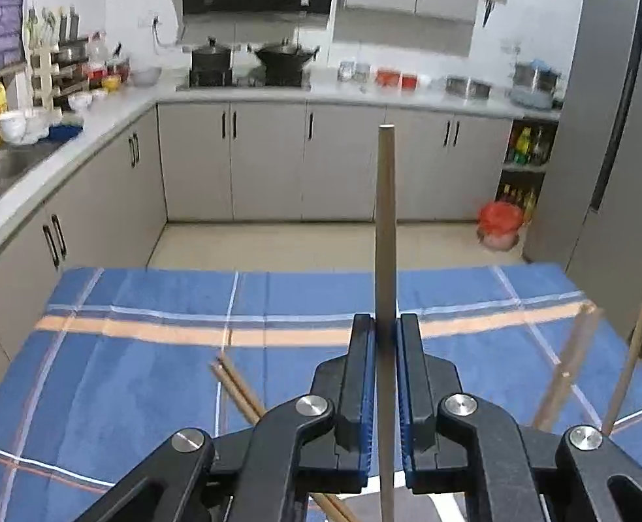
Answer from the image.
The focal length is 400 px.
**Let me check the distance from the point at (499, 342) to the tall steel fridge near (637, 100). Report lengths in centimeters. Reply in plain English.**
Just about 137.2 cm.

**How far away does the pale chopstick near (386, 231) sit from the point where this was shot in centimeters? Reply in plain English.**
Looks like 10.6 cm.

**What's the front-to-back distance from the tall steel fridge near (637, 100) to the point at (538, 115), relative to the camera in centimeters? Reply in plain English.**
It's 92.5 cm farther away.

